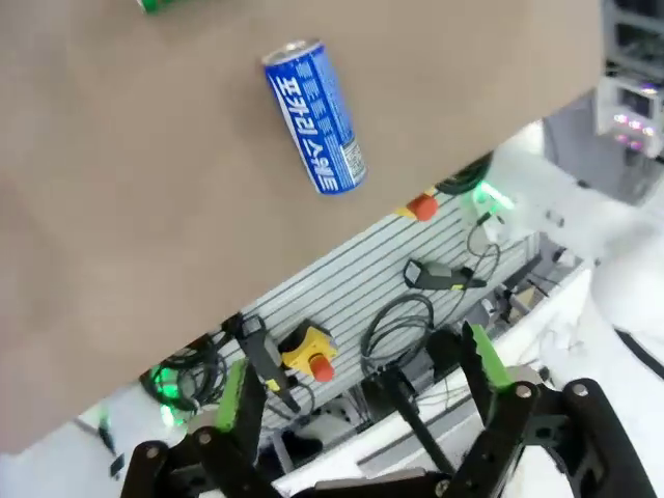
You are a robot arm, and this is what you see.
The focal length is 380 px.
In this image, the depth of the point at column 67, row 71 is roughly 216 millimetres.
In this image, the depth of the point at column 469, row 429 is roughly 1060 millimetres.
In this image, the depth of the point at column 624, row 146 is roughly 2362 millimetres.
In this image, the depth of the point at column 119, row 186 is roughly 289 millimetres.
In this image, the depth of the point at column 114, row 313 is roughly 351 millimetres.
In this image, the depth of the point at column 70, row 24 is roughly 197 millimetres.
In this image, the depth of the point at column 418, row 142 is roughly 399 millimetres.
